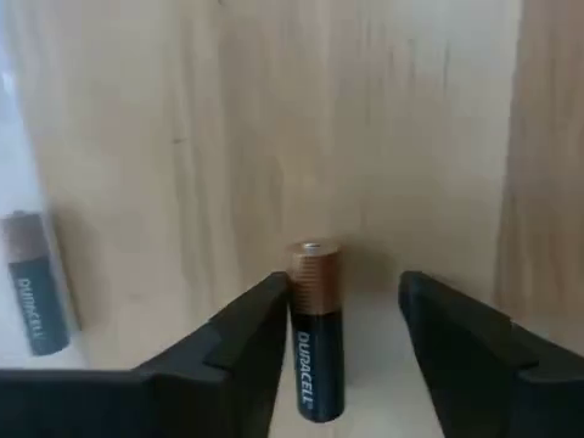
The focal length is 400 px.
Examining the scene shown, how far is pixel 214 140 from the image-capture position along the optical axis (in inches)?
3.98

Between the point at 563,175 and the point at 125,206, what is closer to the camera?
the point at 563,175

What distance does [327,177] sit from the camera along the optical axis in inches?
3.84

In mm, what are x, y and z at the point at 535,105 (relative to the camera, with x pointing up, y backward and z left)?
(25, -84, -55)

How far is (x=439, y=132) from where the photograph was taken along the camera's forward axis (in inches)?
3.54

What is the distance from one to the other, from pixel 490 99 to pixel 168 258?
0.300ft

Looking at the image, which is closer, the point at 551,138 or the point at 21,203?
the point at 551,138

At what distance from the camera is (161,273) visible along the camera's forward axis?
4.47 inches

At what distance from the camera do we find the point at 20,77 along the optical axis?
10.8cm

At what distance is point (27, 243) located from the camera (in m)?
0.120

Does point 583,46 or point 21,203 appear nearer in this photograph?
point 583,46

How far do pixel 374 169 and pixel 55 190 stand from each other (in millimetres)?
88

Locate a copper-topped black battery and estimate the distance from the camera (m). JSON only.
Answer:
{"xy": [315, 331], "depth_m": 0.095}

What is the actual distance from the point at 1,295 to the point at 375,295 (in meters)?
0.115

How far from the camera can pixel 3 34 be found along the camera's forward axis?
106 millimetres

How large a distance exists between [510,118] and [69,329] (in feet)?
0.448

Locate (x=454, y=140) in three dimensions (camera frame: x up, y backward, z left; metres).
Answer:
(0.018, -0.090, -0.038)

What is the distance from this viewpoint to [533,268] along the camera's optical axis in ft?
0.304
